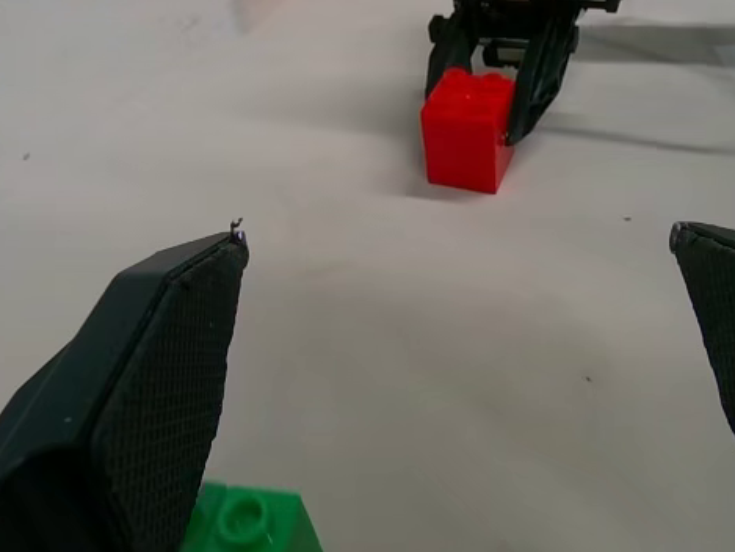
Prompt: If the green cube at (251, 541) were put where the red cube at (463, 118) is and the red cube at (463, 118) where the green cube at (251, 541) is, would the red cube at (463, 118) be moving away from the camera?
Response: No.

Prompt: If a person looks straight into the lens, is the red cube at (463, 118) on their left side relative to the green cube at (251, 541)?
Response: Yes.

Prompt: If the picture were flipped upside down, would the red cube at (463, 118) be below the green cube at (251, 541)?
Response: Yes.

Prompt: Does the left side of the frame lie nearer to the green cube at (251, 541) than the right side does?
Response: Yes.

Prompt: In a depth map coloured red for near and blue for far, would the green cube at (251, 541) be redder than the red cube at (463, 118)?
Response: Yes.

